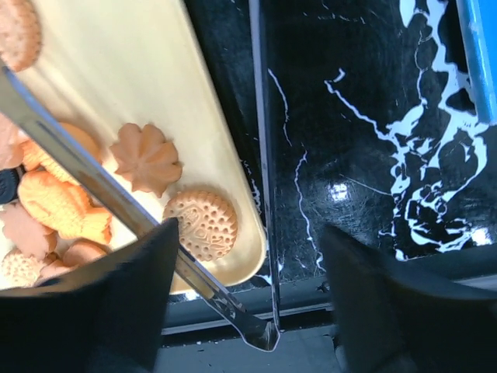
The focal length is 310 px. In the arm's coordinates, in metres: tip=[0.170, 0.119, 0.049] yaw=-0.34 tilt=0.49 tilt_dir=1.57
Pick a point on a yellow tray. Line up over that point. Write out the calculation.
Yellow tray: pixel (119, 62)
Where the gripper would land: (259, 197)
Gap right in the picture: about -0.075 m
Gap up in the picture: about 0.075 m
Picture right, in the arm's axes = (cos(yaw), sin(yaw)) = (cos(-0.34), sin(-0.34)) = (0.943, -0.333)
Picture up, in the arm's axes = (-sin(yaw), cos(yaw)) = (0.333, 0.943)
Move = gap right * picture right + gap up * picture up = -0.075 * (0.943, -0.333) + 0.075 * (0.333, 0.943) = (-0.046, 0.096) m
Target = tip + move = (0.170, 0.119) + (-0.046, 0.096) = (0.124, 0.215) m
Length of the move = sqrt((-0.046)^2 + 0.096^2) = 0.106 m
Lined up before moving (within 0.02 m)? 0.106 >= 0.02, so no
